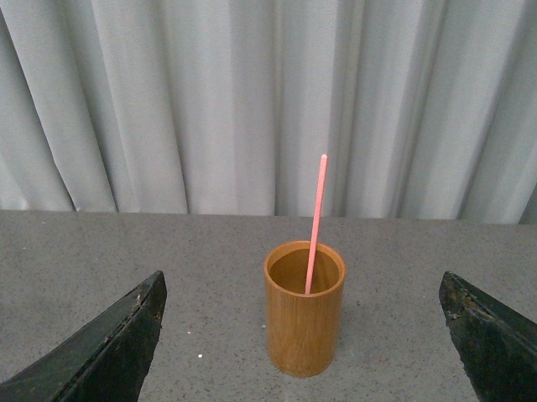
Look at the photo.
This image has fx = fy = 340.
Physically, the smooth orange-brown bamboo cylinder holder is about 0.148 meters in length.
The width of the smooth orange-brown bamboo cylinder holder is 0.073 meters.
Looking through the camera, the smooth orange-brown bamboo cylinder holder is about 0.317 meters away.
